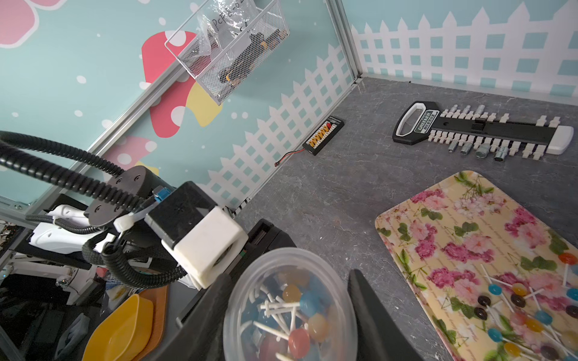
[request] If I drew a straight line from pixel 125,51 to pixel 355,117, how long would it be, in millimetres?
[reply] 705
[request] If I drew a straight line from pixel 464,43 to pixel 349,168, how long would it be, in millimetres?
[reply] 374
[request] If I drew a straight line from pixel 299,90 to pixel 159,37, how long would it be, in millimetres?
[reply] 429
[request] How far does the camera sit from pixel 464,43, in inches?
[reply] 18.4
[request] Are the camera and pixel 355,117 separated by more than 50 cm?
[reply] yes
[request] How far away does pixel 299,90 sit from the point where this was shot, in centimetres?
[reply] 71.8
